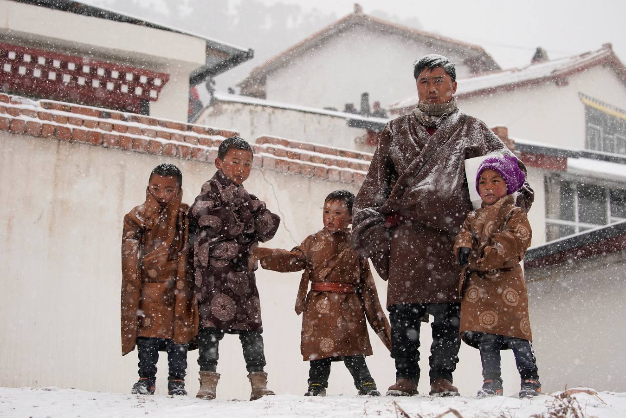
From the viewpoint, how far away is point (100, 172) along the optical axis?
6.81 metres

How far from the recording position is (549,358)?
8.99 metres

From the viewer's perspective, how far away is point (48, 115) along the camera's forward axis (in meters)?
6.75

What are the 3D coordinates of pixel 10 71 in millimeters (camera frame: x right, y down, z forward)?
(-3522, -1604, 8062)

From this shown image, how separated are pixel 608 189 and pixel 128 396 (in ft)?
31.2

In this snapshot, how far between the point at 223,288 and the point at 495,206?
188 cm

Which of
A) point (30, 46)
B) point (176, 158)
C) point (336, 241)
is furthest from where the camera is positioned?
point (30, 46)

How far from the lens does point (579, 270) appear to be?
8.64m

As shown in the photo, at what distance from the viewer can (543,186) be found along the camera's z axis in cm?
1012

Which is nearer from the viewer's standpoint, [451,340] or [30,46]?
[451,340]

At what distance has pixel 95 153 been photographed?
22.5 ft

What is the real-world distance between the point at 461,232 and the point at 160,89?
5.83 metres

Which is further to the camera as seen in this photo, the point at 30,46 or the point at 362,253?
the point at 30,46

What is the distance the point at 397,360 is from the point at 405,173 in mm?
1183

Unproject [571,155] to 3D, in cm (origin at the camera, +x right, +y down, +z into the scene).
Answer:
(386, -80, 1034)

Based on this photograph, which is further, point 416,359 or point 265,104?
point 265,104

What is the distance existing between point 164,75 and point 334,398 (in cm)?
597

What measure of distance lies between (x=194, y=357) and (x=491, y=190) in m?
3.61

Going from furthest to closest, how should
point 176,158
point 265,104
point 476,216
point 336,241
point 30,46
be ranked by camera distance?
1. point 265,104
2. point 30,46
3. point 176,158
4. point 336,241
5. point 476,216

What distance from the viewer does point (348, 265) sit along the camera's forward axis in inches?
195

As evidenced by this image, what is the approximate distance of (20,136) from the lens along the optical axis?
6.60 metres

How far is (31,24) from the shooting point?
28.2 ft

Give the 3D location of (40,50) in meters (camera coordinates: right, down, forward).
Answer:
(-3.26, -1.89, 8.27)
